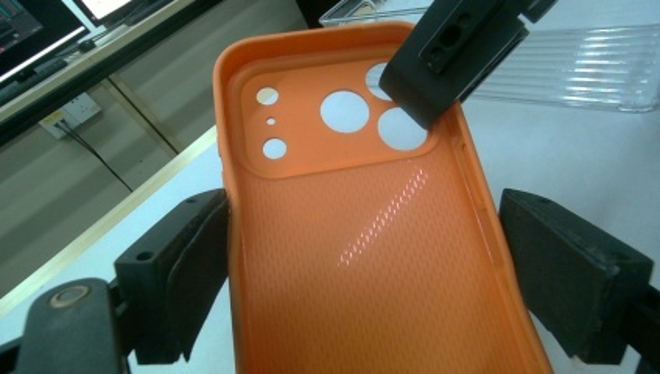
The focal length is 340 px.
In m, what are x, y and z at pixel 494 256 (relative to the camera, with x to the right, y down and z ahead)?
(0.042, 0.018, 0.085)

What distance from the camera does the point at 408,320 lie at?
0.08m

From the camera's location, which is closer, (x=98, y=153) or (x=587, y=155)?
(x=587, y=155)

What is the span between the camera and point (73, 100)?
1.13 metres

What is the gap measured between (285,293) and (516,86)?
0.807ft

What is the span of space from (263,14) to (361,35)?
1618 millimetres

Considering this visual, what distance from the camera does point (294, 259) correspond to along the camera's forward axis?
0.09 metres

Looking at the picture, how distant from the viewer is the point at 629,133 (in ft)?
0.61

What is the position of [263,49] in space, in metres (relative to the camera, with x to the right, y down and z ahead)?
(-0.019, -0.040, 0.099)

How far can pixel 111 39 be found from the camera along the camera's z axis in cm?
120.7

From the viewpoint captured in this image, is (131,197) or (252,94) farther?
(131,197)

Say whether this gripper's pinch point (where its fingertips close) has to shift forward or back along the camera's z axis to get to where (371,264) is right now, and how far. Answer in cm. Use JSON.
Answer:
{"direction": "back", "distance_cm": 2.6}

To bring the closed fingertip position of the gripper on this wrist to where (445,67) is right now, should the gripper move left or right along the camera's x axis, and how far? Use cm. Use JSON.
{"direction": "right", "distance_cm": 2.2}

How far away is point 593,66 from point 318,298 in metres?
0.26

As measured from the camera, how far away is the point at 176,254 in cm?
6.4

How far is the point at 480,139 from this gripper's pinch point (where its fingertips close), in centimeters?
15.3

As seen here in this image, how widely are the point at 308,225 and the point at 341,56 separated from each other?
53 millimetres

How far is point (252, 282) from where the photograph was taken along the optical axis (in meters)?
0.08

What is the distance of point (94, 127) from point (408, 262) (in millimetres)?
1426

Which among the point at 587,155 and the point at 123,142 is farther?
the point at 123,142

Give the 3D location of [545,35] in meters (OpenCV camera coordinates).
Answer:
(0.181, -0.126, 0.279)

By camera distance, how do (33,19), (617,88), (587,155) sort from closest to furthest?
(587,155)
(617,88)
(33,19)

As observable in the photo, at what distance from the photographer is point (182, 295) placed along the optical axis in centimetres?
6.5

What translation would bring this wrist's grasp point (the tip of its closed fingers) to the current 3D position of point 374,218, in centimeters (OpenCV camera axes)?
(0.1, 0.2, -2.2)

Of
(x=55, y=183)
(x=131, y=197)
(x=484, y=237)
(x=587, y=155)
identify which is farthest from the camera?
(x=55, y=183)

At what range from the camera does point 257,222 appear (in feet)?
0.29

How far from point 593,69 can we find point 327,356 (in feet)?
0.87
